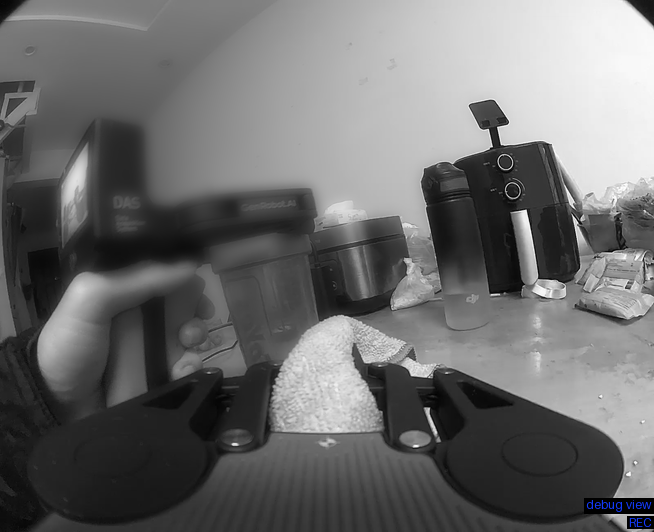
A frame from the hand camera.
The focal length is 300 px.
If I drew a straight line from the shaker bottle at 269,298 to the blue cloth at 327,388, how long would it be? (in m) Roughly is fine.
about 0.18 meters
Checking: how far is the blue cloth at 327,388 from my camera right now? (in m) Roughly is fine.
about 0.08 meters
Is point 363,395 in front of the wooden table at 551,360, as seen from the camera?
yes
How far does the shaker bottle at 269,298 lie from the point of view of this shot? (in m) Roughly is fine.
about 0.25 meters
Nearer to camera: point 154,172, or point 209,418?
point 209,418
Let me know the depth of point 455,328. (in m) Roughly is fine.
about 0.42 meters
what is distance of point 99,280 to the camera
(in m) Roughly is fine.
about 0.12 meters
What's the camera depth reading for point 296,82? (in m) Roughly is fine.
about 1.22 meters
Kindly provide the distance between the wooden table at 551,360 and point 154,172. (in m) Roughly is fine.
about 2.60 meters
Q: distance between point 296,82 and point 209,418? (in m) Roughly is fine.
about 1.49 meters
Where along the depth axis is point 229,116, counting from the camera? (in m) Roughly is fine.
about 1.49 meters
